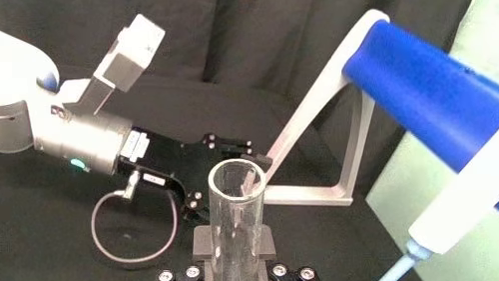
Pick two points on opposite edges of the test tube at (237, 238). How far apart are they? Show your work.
Real span: about 1.9 cm
Edges: (212, 238), (259, 238)
Apparent span = 259 - 212 = 47 px
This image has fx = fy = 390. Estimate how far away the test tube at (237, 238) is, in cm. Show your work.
Distance = focal length * real span / apparent span = 390 * 1.9 / 47 = 15.8 cm
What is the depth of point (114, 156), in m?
0.36
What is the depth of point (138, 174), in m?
0.37
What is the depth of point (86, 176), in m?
0.51
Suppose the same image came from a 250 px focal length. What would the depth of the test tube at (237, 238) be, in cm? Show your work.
Distance = focal length * real span / apparent span = 250 * 1.9 / 47 = 10.1 cm
